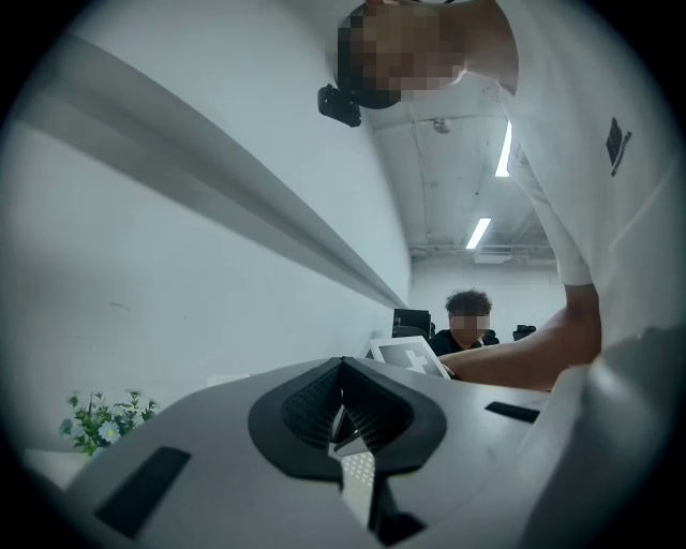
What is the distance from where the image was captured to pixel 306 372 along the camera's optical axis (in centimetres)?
8.3

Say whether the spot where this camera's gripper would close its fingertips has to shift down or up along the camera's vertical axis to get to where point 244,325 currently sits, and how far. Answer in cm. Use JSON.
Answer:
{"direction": "down", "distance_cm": 12.2}

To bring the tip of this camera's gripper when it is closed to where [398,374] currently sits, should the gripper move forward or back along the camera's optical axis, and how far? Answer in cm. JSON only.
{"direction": "back", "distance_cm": 3.2}

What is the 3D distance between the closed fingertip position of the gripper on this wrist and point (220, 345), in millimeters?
519

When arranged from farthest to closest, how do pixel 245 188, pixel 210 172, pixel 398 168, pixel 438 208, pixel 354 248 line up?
pixel 438 208
pixel 398 168
pixel 354 248
pixel 245 188
pixel 210 172

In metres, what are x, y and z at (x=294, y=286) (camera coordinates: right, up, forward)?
(-0.230, -0.055, 0.746)

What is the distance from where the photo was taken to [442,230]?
11.916 ft

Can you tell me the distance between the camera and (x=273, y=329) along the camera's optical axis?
24.28 inches

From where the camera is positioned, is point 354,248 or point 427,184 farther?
point 427,184

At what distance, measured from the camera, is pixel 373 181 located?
149.2cm

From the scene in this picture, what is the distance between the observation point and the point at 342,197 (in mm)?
867

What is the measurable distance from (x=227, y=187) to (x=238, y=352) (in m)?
0.562

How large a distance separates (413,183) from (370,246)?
2.115 m

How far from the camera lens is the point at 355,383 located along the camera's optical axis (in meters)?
0.086

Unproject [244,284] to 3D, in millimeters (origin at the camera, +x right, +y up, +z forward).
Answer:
(-343, -33, 516)

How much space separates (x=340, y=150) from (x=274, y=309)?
98.3 cm

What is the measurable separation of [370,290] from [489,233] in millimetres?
3842

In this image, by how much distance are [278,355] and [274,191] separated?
0.651m

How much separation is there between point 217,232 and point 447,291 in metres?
5.069

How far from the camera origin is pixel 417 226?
361.6cm

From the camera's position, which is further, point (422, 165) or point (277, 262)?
point (422, 165)

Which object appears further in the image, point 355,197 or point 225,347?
point 355,197

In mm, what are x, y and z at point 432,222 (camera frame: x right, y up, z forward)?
(2117, 1250, 3444)

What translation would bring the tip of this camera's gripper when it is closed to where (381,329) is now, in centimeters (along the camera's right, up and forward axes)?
(51.8, -70.0, 202.9)

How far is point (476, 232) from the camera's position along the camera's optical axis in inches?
106.79

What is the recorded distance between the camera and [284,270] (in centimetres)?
69.5

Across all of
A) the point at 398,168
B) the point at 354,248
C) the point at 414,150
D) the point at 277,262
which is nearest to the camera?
the point at 277,262
